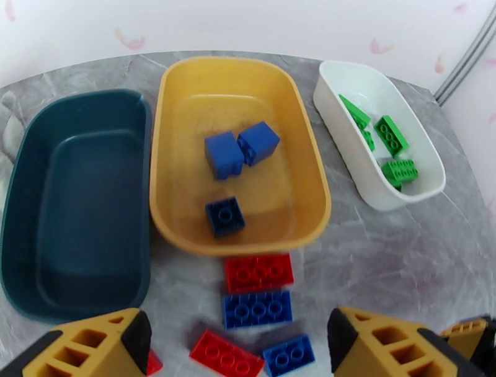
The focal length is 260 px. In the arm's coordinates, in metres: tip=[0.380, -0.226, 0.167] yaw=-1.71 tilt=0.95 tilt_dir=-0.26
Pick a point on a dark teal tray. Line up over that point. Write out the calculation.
Dark teal tray: pixel (74, 204)
Where the gripper would land: (214, 317)
Error right in the picture ≈ -0.166 m
Error up in the picture ≈ 0.106 m
Picture right, in the arm's axes = (cos(yaw), sin(yaw)) = (cos(-1.71), sin(-1.71)) = (-0.139, -0.990)
Picture up, in the arm's axes = (-sin(yaw), cos(yaw)) = (0.990, -0.139)
Move = error right × picture right + error up × picture up = -0.166 × (-0.139, -0.990) + 0.106 × (0.990, -0.139) = (0.128, 0.150) m
Goal = tip + move = (0.380, -0.226) + (0.128, 0.150) = (0.508, -0.076) m
Length of the move = √(0.128² + 0.150²) = 0.197 m
Already lined up (within 0.02 m)? 0.197 ≥ 0.02, so no
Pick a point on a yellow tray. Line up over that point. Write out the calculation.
Yellow tray: pixel (310, 180)
Where the gripper would land: (214, 317)
Error right in the picture ≈ 0.091 m
Error up in the picture ≈ 0.134 m
Picture right, in the arm's axes = (cos(yaw), sin(yaw)) = (cos(-1.71), sin(-1.71)) = (-0.139, -0.990)
Picture up, in the arm's axes = (-sin(yaw), cos(yaw)) = (0.990, -0.139)
Move = error right × picture right + error up × picture up = 0.091 × (-0.139, -0.990) + 0.134 × (0.990, -0.139) = (0.120, -0.109) m
Goal = tip + move = (0.380, -0.226) + (0.120, -0.109) = (0.500, -0.335) m
Length of the move = √(0.120² + (-0.109)²) = 0.162 m
Already lined up (within 0.02 m)? 0.162 ≥ 0.02, so no
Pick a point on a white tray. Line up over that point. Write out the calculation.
White tray: pixel (347, 143)
Where the gripper would land: (214, 317)
Error right in the picture ≈ 0.161 m
Error up in the picture ≈ 0.203 m
Picture right, in the arm's axes = (cos(yaw), sin(yaw)) = (cos(-1.71), sin(-1.71)) = (-0.139, -0.990)
Picture up, in the arm's axes = (-sin(yaw), cos(yaw)) = (0.990, -0.139)
Move = error right × picture right + error up × picture up = 0.161 × (-0.139, -0.990) + 0.203 × (0.990, -0.139) = (0.179, -0.188) m
Goal = tip + move = (0.380, -0.226) + (0.179, -0.188) = (0.559, -0.414) m
Length of the move = √(0.179² + (-0.188)²) = 0.260 m
Already lined up (within 0.02 m)? 0.260 ≥ 0.02, so no
